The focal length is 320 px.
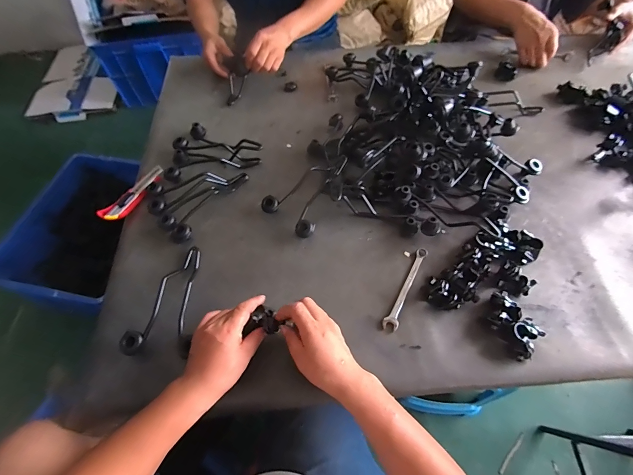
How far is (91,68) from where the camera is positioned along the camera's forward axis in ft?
6.68

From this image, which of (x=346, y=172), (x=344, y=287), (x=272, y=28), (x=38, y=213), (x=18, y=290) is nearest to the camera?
(x=344, y=287)

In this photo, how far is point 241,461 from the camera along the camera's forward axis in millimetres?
536

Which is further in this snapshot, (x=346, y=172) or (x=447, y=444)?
(x=447, y=444)

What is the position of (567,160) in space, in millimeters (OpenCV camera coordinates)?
(541, -165, 701)

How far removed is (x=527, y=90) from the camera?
827 millimetres

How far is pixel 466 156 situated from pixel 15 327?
1754mm

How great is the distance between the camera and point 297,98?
2.761 ft

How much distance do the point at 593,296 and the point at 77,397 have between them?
830 millimetres

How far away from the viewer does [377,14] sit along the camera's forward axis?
1763mm

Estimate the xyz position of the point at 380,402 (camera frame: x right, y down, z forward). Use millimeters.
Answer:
(80, 206, 407)

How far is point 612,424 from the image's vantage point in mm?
1037

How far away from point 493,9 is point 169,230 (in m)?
1.06

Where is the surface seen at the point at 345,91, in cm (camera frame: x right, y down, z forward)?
(7.4, -37.2, 83.0)

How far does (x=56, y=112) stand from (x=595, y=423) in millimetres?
2867

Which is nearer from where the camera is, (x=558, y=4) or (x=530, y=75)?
(x=530, y=75)

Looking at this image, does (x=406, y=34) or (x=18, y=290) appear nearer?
(x=18, y=290)

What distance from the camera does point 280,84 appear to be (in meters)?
0.88

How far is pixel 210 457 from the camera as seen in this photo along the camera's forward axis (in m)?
0.54

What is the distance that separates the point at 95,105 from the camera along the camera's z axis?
2.08 metres

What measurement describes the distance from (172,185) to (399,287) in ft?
1.62

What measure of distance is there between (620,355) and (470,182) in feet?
1.20

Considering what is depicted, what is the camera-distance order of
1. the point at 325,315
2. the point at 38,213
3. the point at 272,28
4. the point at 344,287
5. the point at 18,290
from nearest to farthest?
the point at 325,315 < the point at 344,287 < the point at 272,28 < the point at 18,290 < the point at 38,213
